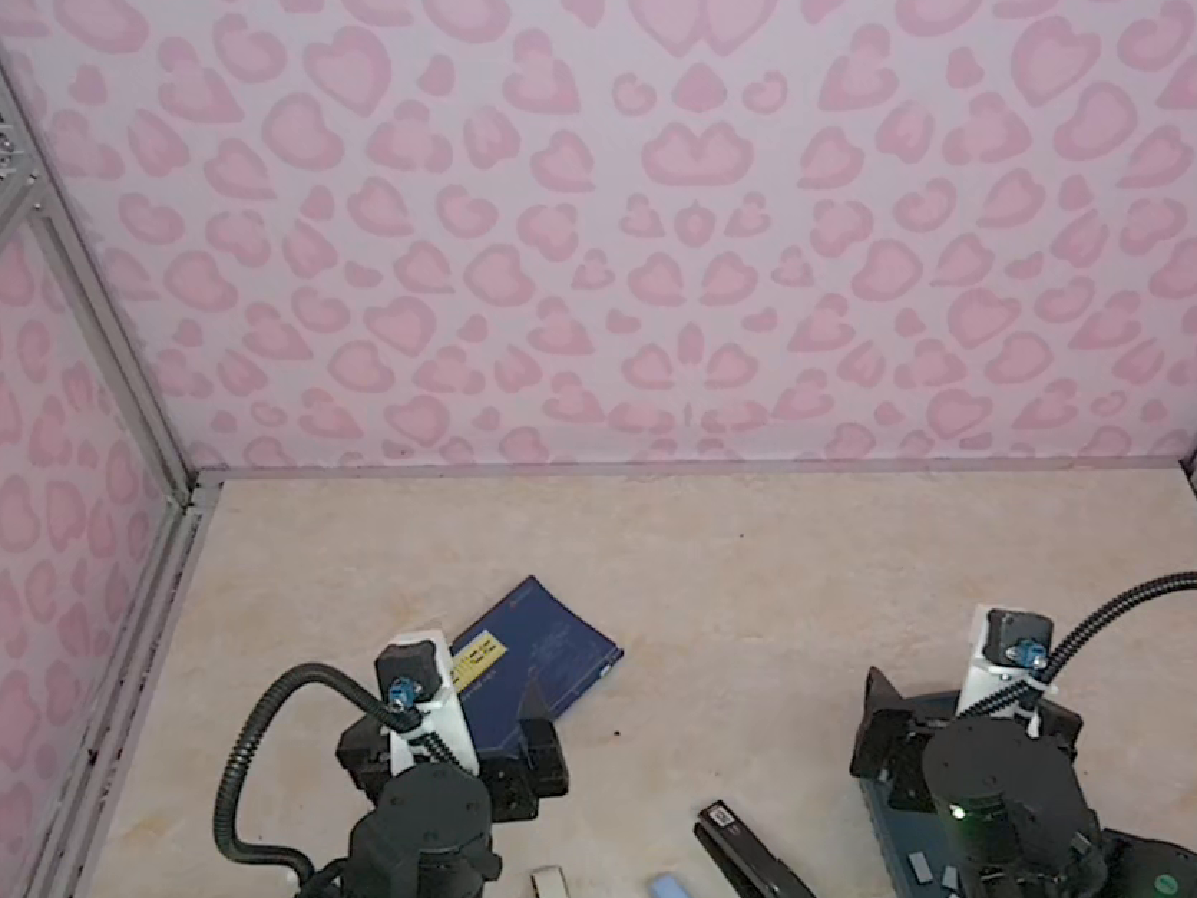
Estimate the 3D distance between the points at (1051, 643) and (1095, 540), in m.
0.627
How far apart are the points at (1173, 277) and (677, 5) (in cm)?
56.9
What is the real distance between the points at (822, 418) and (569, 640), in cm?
39.3
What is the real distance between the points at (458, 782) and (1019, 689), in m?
0.312
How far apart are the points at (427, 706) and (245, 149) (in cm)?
62.5
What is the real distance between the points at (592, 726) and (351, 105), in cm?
60.1
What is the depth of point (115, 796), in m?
0.994
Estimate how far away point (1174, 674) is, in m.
1.058
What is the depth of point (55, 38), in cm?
89.6
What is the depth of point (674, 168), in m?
0.996
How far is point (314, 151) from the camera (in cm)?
97.6
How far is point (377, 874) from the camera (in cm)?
52.7
